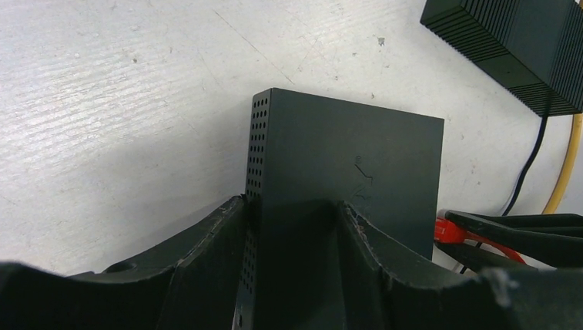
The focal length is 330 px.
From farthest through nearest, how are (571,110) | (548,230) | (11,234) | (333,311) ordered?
1. (571,110)
2. (548,230)
3. (333,311)
4. (11,234)

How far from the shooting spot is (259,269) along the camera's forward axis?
135mm

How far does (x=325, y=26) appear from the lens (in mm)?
170

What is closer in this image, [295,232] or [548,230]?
[295,232]

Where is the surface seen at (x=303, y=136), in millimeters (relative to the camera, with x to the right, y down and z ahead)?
(5, -12, 142)

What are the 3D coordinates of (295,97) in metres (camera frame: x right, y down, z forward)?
(0.002, -0.028, 0.140)

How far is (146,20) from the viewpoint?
5.39 inches

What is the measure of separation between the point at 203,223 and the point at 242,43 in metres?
0.087

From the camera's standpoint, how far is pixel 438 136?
0.175 m

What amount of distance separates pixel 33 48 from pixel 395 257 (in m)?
0.142

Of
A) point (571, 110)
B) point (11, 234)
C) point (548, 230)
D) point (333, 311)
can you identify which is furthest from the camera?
point (571, 110)

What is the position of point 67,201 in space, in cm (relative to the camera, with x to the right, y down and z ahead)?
(-8.6, 1.4, 13.0)

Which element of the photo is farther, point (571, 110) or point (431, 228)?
point (571, 110)

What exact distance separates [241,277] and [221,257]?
0.050 meters

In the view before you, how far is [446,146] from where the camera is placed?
21.2cm

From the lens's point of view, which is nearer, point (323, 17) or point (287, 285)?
point (287, 285)

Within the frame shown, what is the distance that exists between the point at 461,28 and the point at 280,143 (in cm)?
13.3

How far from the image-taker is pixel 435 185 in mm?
176

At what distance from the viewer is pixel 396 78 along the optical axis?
0.191m

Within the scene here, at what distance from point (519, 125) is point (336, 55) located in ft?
0.542

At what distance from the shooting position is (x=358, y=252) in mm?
87

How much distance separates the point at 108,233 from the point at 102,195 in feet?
0.051

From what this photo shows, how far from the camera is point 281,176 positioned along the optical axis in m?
0.138
